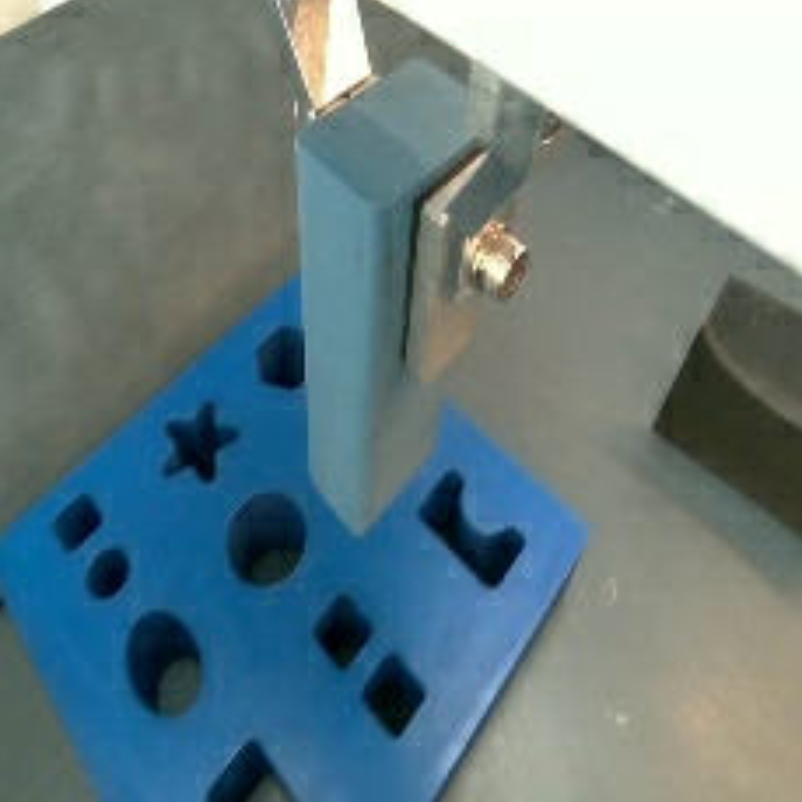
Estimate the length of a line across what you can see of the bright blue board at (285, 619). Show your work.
Real span ≈ 22.9 cm
Endpoints: (107, 441), (444, 778)
Span in pixels = √((444 - 107)² + (778 - 441)²) = 477 px
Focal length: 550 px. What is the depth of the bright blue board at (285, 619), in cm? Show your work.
Depth = focal length × real span / span in pixels = 550 × 22.9 / 477 = 26.4 cm
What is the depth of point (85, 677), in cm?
25.8
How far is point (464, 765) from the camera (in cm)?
27.9
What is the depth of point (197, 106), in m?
0.395
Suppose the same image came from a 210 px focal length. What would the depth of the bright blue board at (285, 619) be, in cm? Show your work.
Depth = focal length × real span / span in pixels = 210 × 22.9 / 477 = 10.1 cm
